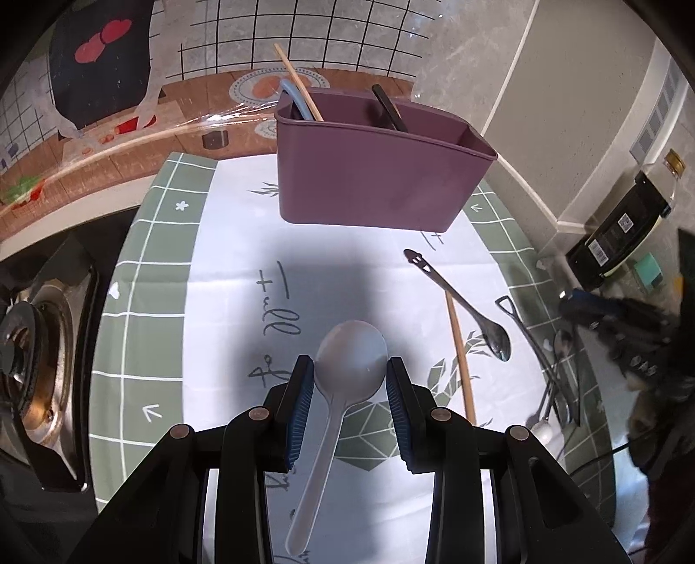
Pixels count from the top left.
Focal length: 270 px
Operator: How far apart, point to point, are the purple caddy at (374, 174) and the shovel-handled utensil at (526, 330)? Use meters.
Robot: 0.205 m
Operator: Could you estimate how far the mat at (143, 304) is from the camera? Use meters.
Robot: 0.161 m
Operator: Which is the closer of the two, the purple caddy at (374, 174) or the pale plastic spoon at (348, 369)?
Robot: the pale plastic spoon
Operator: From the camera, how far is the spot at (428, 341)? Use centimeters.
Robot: 19.9 cm
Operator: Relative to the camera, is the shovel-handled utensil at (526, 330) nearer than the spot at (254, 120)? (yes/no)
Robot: yes
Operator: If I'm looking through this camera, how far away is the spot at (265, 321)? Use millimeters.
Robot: 185 mm
